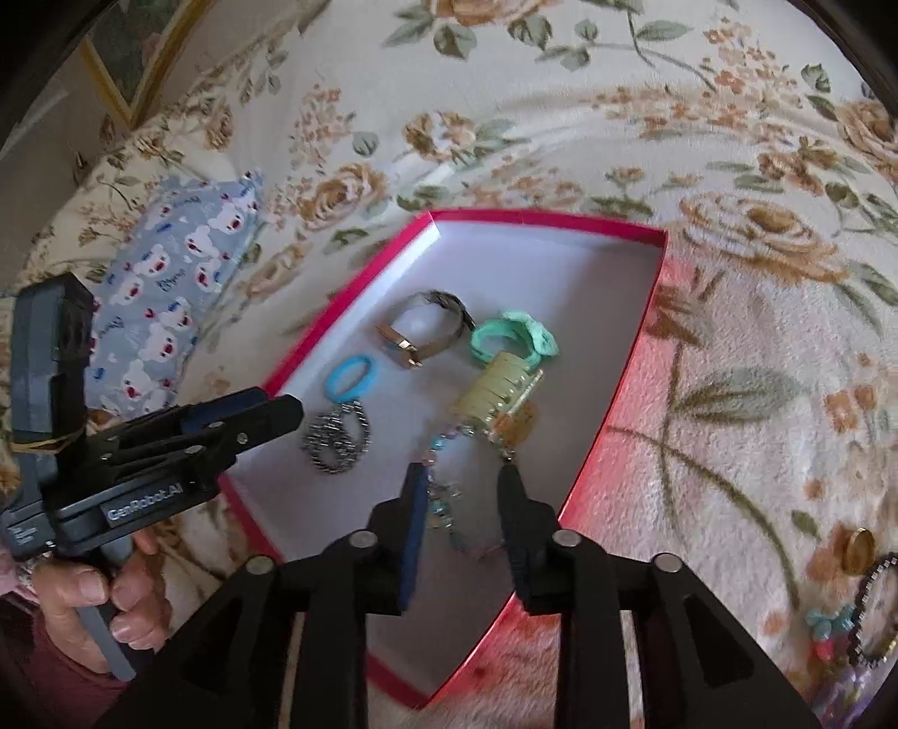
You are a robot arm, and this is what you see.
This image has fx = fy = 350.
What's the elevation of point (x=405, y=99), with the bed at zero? 0.12 m.
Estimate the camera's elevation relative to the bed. 0.16 m.
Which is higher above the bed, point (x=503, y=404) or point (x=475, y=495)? Point (x=503, y=404).
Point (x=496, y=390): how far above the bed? 0.03 m.
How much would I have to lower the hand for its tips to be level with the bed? 0.04 m.
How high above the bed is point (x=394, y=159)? 0.04 m.
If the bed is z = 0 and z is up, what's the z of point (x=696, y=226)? 0.00 m.
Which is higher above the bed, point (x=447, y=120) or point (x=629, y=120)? Point (x=447, y=120).
